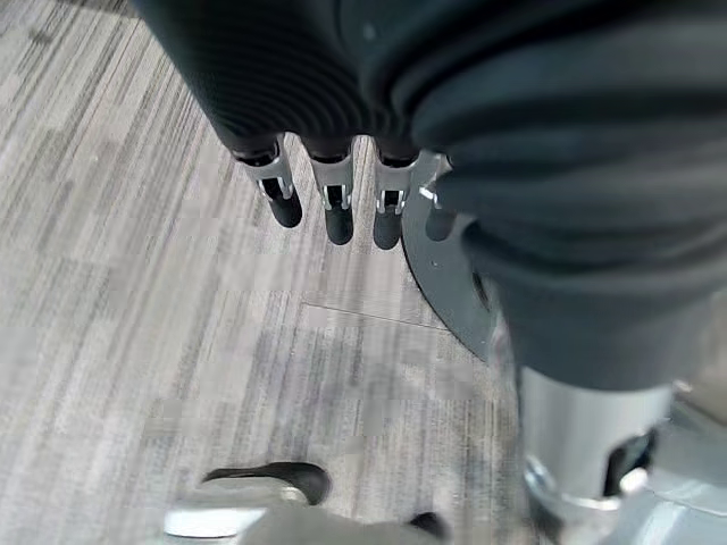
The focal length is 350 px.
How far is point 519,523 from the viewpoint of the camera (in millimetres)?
595

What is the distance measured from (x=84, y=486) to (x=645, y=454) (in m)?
0.658

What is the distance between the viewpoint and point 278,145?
126mm

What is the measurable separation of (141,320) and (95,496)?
0.250 m

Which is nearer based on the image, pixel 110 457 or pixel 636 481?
pixel 636 481

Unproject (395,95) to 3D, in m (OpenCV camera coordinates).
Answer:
(0.004, -0.035, 0.062)

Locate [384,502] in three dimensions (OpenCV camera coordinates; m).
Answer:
(0.022, 0.329, 0.561)

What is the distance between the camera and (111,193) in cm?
60.8

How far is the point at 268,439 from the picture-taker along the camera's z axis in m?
0.552

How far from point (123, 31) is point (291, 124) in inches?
35.67

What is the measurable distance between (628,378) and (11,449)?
28.20 inches

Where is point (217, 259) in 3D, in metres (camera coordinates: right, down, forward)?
(-0.264, -0.060, 0.613)

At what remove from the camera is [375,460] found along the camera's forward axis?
575 mm

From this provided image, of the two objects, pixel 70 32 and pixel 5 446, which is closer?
pixel 5 446

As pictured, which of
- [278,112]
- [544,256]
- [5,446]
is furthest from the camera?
[5,446]

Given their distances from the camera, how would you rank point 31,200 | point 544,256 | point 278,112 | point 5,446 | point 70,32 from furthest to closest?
1. point 70,32
2. point 31,200
3. point 5,446
4. point 278,112
5. point 544,256

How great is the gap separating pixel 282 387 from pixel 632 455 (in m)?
0.552

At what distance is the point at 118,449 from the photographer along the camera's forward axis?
0.511m

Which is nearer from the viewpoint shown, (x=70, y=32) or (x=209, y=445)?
(x=209, y=445)

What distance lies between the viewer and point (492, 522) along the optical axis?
58.6 cm

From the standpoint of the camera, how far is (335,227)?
18.2 cm

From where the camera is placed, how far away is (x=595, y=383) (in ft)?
0.222
